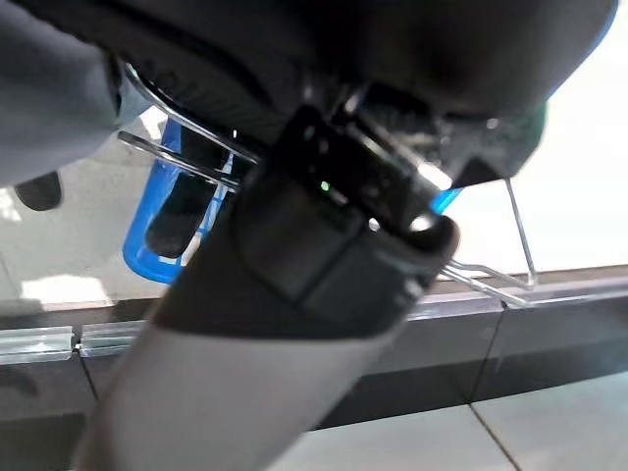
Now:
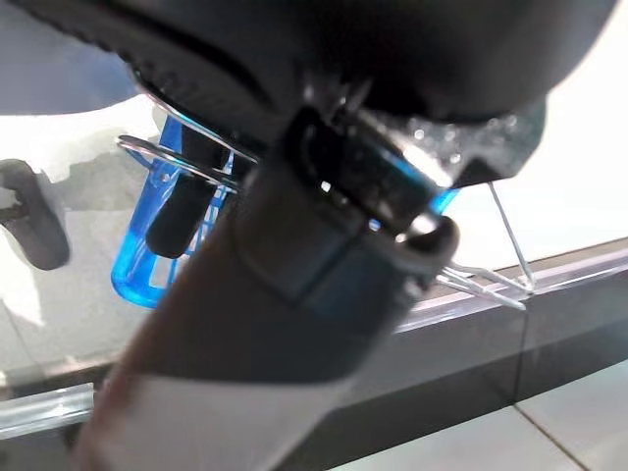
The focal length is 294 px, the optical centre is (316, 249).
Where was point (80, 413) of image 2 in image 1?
[59, 354]
